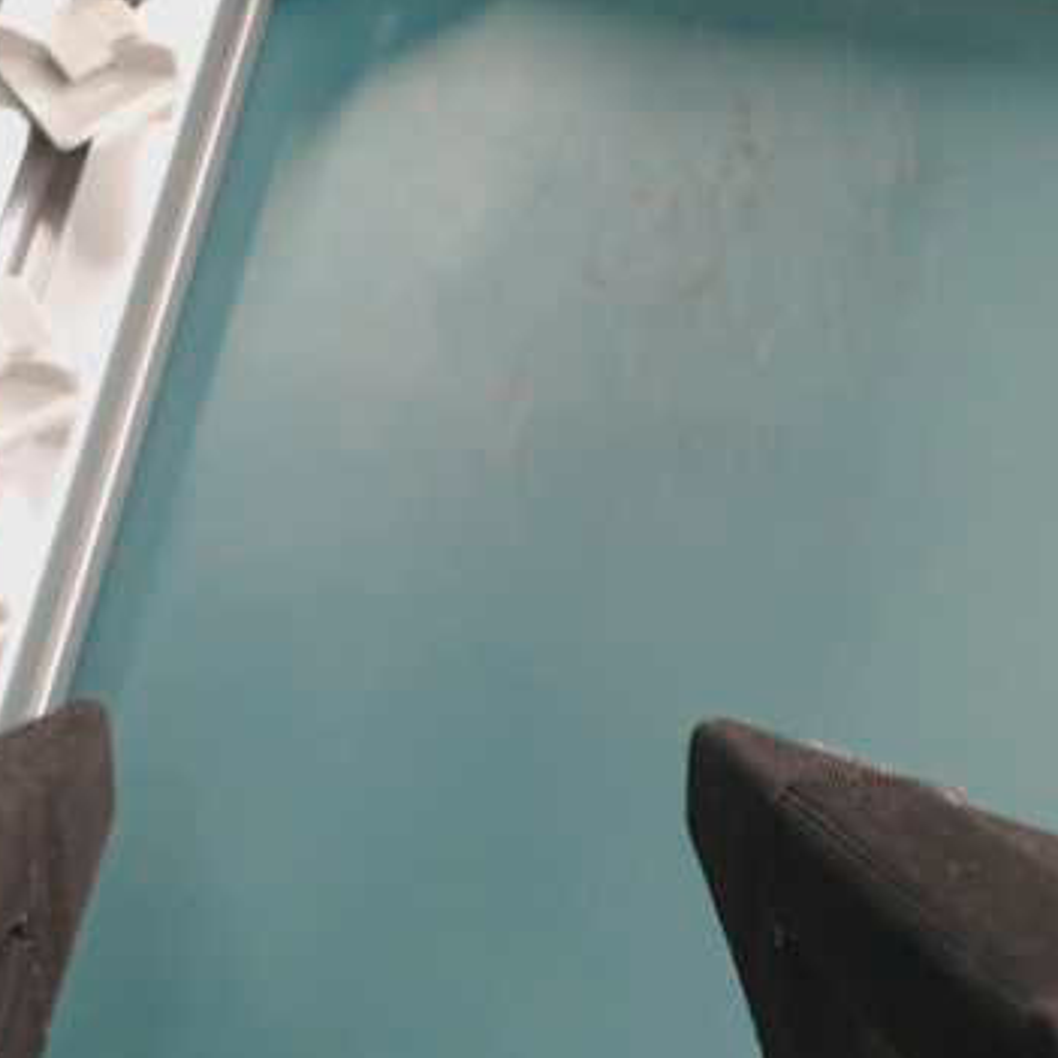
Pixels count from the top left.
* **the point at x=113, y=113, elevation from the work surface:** 0.033 m
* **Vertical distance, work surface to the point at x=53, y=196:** 0.027 m
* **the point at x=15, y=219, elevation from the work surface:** 0.029 m
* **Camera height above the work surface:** 0.233 m
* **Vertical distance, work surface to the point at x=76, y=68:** 0.037 m
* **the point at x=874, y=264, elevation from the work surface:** 0.000 m
